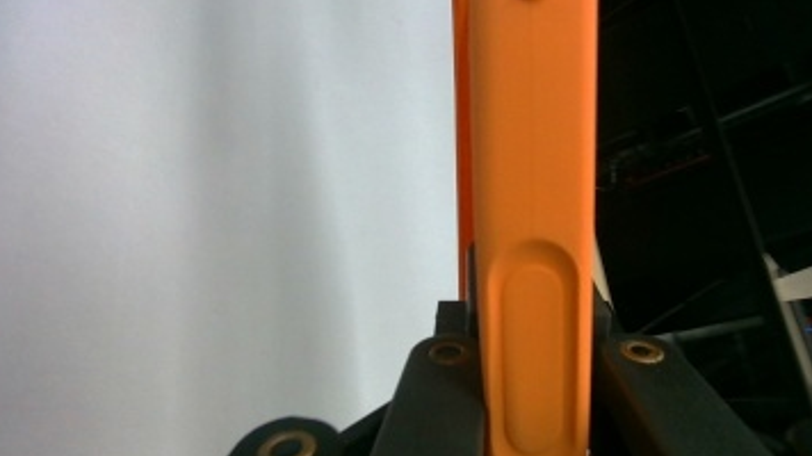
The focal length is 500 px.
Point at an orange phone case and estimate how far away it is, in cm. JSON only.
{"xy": [532, 7], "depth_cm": 5.1}
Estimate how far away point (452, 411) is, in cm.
6.4
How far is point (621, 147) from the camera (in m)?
1.95
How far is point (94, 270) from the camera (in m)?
0.14
